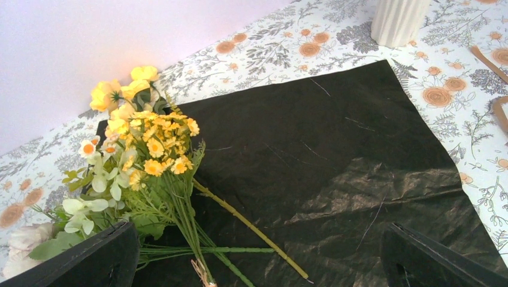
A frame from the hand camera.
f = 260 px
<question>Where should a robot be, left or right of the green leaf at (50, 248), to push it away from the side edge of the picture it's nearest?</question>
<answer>left</answer>
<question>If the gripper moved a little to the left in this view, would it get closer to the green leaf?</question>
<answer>yes</answer>
